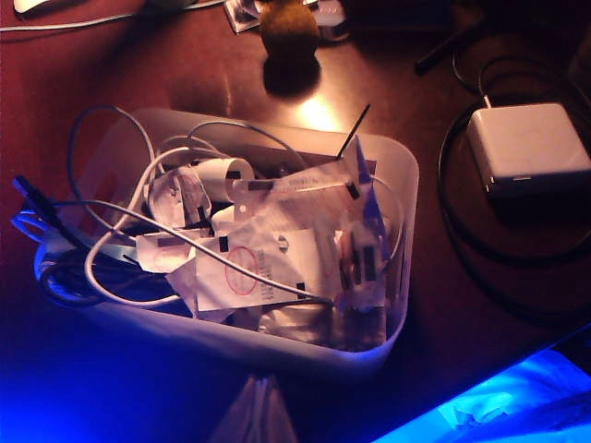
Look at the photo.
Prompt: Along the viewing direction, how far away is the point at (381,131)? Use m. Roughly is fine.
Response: 0.40 meters.

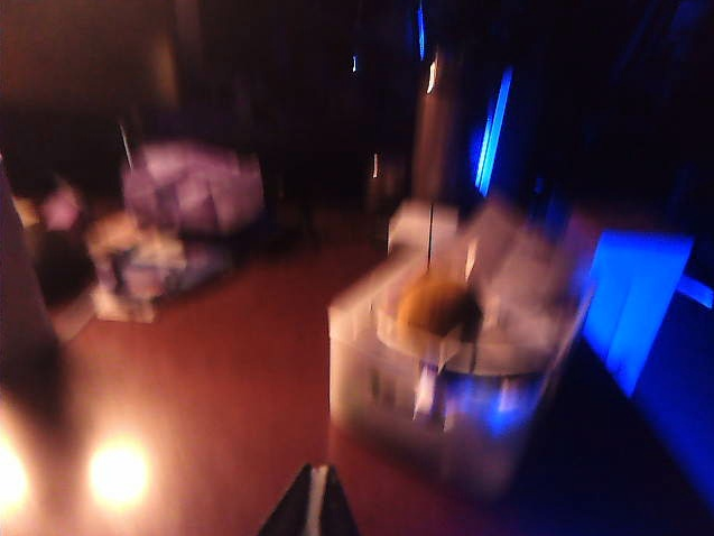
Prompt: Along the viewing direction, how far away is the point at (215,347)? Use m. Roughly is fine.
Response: 0.45 meters.

